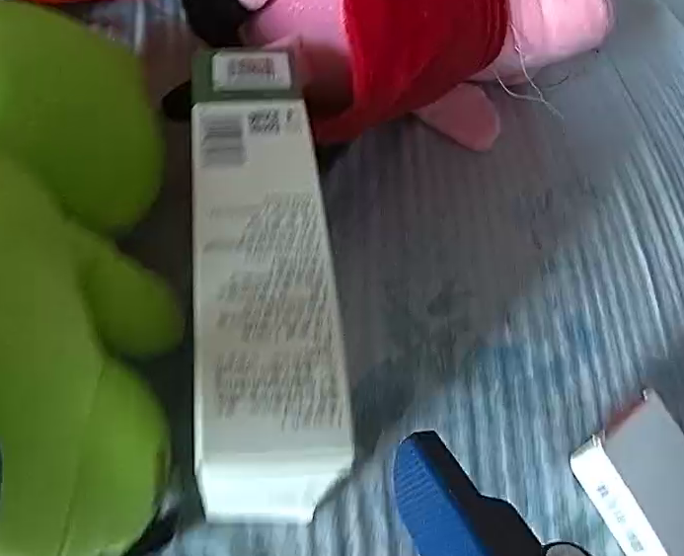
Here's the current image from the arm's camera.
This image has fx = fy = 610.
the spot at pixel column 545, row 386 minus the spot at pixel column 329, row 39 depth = 3.1 centimetres
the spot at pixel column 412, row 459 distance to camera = 11.2 centimetres
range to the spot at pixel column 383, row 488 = 19.9 centimetres
